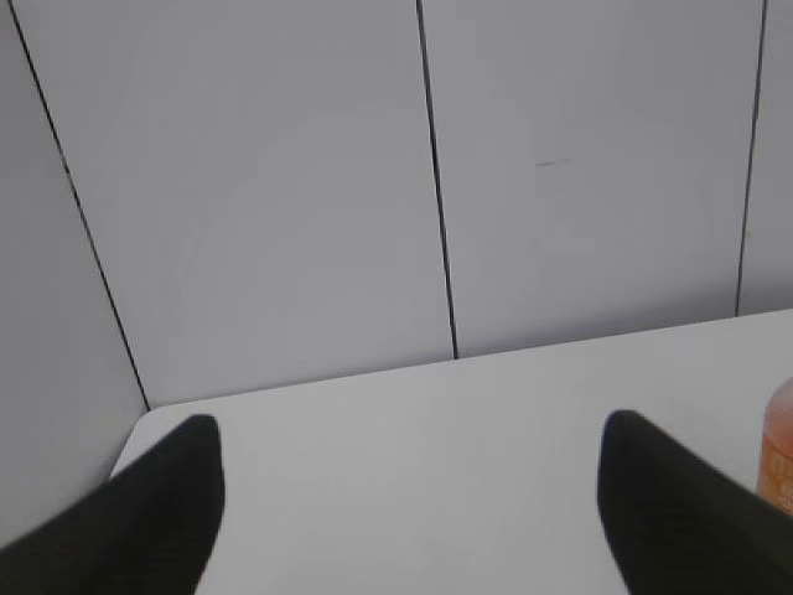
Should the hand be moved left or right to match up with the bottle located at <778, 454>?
Pretty sure it's right.
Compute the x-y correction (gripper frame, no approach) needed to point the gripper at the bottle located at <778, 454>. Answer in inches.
Move the gripper 8.1 inches right and 5.3 inches down.
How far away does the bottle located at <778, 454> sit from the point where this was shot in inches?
Maybe 13.2 inches.
